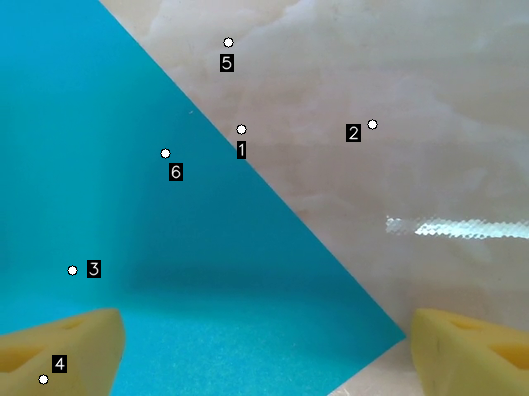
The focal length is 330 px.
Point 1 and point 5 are 2.7cm apart.
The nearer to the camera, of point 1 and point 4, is point 4.
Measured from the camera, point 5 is 10.0cm away.
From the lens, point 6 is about 10.6cm away.
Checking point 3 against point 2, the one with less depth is point 2.
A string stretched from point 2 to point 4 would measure 9.8cm.
